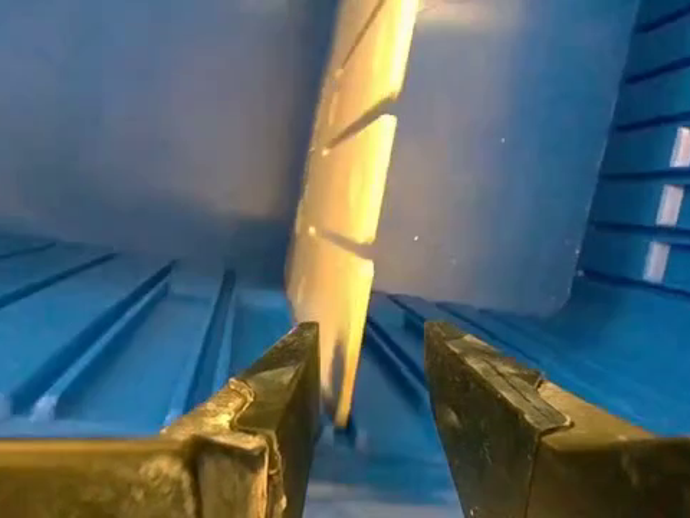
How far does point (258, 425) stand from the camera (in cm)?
6.0

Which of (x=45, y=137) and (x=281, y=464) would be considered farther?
(x=45, y=137)

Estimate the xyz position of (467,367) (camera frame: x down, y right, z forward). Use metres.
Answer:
(0.019, 0.021, 0.081)

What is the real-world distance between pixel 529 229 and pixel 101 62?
0.24m

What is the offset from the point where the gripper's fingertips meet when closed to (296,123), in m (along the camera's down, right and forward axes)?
(-0.091, -0.033, 0.134)

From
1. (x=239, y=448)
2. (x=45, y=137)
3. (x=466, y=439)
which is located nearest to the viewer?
(x=239, y=448)

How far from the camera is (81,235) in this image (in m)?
0.23

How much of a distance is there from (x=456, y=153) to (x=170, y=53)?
0.16m

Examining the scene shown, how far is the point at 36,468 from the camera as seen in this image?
0.03 m

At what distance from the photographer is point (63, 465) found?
3.4 centimetres

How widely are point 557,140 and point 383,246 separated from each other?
11.6 cm

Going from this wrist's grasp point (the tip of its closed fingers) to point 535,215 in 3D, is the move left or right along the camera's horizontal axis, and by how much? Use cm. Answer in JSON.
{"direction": "right", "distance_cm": 10.1}

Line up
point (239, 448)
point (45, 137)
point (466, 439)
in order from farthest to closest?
point (45, 137) > point (466, 439) > point (239, 448)

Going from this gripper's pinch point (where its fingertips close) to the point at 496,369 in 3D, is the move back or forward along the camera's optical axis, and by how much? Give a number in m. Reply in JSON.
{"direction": "back", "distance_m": 0.031}

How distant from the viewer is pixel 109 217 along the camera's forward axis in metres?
0.23

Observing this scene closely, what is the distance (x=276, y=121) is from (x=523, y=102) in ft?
0.45

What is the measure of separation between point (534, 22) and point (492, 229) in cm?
11.5

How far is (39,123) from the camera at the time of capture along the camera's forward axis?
0.23 metres

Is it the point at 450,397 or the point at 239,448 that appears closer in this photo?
the point at 239,448

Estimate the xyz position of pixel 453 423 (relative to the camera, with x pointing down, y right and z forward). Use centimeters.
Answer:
(3.1, 2.1, 8.8)

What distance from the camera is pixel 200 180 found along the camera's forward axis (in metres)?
0.24

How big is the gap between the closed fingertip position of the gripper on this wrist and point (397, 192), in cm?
15.8

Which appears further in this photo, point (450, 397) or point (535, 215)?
point (535, 215)

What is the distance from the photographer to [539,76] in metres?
0.26

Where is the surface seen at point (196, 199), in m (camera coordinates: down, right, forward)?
(-0.031, -0.077, 0.240)

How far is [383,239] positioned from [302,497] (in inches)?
7.30

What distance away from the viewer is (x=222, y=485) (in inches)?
1.58
